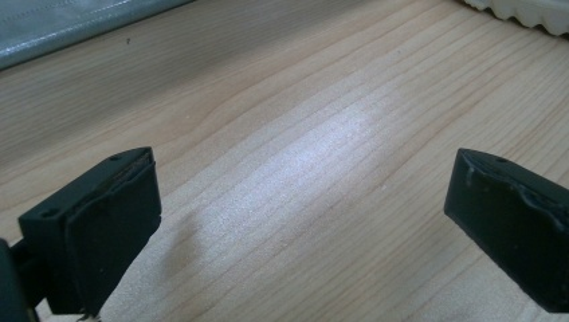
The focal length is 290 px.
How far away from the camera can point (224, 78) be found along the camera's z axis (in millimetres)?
150

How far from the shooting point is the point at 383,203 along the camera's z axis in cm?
12.6

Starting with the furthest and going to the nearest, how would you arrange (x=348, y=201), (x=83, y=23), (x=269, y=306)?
(x=83, y=23) > (x=348, y=201) > (x=269, y=306)

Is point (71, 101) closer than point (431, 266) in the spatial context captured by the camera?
No

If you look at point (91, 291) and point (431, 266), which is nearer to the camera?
point (91, 291)

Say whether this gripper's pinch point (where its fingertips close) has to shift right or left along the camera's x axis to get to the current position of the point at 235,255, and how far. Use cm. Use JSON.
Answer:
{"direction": "left", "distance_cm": 2.4}

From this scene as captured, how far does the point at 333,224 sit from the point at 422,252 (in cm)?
3.7

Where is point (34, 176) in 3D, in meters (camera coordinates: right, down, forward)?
(-0.104, 0.006, 0.120)

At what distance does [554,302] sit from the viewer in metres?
0.060

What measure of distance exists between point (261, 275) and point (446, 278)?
7.3 centimetres

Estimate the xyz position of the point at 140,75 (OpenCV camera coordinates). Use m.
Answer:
(-0.073, -0.043, 0.146)

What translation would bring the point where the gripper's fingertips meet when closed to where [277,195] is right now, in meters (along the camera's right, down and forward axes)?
(-0.008, 0.019, 0.016)

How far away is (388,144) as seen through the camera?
0.458 ft

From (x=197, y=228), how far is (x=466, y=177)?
0.094 m

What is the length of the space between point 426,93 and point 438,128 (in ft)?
0.072

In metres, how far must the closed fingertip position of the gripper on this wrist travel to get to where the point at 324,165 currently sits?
0.028

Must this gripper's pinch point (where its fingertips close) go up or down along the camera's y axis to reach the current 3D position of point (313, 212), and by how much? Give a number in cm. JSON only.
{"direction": "down", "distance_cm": 2.6}

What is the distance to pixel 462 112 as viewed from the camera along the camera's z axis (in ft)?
0.499

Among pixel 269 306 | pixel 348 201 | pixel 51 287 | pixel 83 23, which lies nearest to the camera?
pixel 51 287

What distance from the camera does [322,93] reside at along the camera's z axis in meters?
0.150

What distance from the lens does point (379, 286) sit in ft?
0.364

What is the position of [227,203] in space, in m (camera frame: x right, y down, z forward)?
(-0.024, 0.017, 0.121)

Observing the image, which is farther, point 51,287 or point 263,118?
point 263,118

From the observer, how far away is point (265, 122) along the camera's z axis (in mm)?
140

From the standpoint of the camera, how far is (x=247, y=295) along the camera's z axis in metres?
0.106

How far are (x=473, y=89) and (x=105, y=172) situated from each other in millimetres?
178

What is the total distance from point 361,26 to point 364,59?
2.8 cm
